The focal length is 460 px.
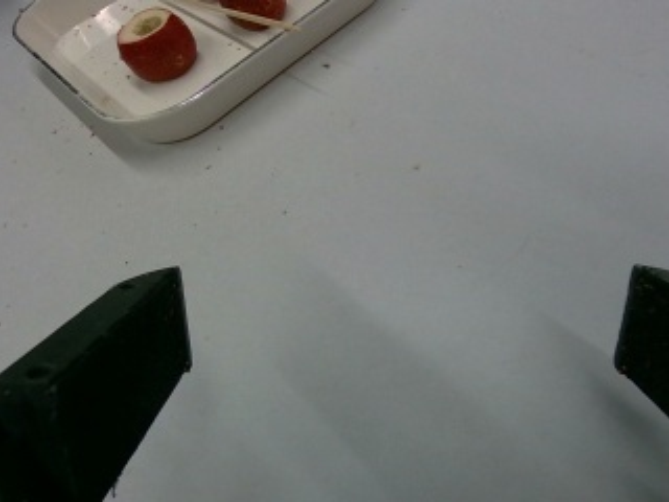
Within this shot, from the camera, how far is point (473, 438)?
0.103 m

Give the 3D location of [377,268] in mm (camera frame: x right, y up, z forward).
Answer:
(13, -5, 133)

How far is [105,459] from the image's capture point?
6.6cm

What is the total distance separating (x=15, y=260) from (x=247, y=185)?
8.8cm

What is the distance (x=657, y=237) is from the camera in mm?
119

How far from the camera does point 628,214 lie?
0.407ft

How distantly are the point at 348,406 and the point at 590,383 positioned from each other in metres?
0.058

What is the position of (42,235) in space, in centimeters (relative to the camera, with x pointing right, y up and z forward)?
(-10.7, 0.6, 17.3)

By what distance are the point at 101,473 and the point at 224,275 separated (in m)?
0.083

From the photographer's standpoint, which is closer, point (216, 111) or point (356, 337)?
point (356, 337)

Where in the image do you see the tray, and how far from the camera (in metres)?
(157, 120), 0.168 metres

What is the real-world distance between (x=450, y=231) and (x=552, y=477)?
0.069 m

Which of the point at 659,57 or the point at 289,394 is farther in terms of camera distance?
the point at 659,57

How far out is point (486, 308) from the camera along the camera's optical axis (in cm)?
11.9

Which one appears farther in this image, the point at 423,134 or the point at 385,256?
the point at 423,134

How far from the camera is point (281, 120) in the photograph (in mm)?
178

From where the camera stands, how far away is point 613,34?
16.4cm

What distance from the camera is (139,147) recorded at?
0.620 ft
